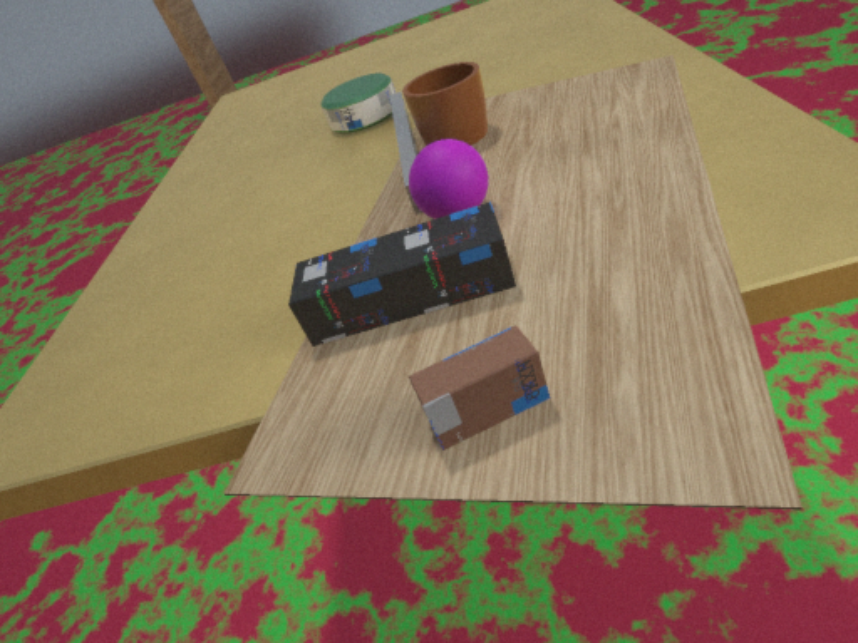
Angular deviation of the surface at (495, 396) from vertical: 0°
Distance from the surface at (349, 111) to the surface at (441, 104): 174 mm
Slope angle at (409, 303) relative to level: 90°
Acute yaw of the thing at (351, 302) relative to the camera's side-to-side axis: 5°
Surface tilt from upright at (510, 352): 89°
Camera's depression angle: 37°
